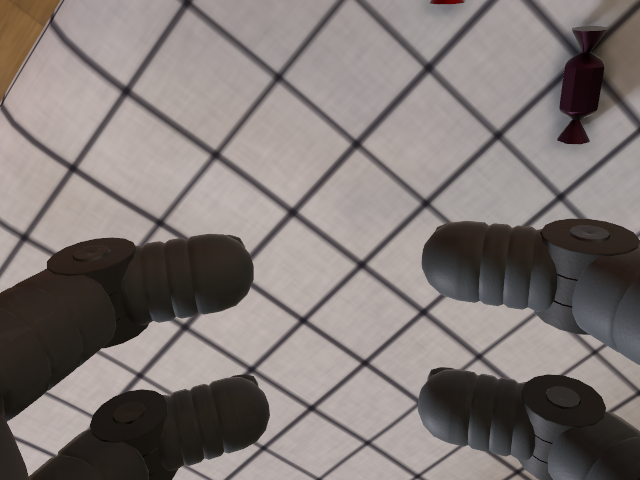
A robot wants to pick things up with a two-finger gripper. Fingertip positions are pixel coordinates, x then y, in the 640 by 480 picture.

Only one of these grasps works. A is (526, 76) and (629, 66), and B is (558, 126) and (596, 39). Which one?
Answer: A

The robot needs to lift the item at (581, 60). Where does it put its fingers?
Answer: [[532, 87], [620, 82]]

